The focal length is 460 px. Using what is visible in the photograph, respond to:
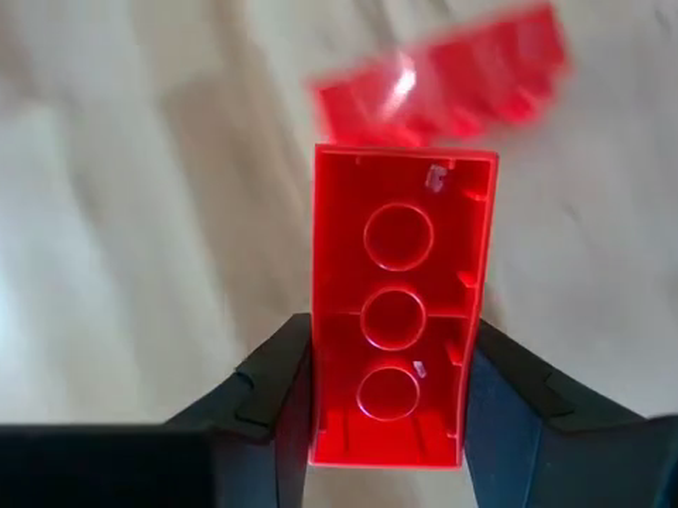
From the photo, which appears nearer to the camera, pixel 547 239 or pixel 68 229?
pixel 547 239

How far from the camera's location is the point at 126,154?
0.168 m

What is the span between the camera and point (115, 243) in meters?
0.170

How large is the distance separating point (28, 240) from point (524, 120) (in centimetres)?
18.5

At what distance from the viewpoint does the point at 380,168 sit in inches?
3.17

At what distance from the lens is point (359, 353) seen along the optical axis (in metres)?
0.087

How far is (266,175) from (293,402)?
0.101 m

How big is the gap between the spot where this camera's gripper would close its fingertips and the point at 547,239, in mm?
67

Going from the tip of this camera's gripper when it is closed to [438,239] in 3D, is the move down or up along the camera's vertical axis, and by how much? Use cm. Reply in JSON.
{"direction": "up", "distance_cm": 2.3}

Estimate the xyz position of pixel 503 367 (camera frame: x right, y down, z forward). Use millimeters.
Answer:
(28, 19, 77)

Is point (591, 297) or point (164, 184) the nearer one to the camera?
point (591, 297)

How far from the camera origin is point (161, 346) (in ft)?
0.548

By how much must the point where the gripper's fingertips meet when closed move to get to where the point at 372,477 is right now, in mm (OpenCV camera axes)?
(1, 55, 43)

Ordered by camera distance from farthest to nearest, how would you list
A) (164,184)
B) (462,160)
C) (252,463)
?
(164,184) > (462,160) > (252,463)

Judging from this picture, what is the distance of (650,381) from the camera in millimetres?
136

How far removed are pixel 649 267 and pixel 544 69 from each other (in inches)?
2.62

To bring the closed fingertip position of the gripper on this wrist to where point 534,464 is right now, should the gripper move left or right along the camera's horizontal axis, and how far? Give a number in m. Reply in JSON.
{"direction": "right", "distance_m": 0.018}

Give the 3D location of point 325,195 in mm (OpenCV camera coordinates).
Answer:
(-2, -10, 82)

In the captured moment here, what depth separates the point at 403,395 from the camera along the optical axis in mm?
88

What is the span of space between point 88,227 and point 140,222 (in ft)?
0.073

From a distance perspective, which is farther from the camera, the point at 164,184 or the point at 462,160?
the point at 164,184

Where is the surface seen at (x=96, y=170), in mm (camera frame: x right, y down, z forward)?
(-91, -31, 171)

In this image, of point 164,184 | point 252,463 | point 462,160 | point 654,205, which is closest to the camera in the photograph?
point 252,463

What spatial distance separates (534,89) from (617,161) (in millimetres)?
33

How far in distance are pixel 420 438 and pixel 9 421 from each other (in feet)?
0.580

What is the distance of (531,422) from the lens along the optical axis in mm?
65

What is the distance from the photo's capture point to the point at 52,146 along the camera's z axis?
17.4 cm
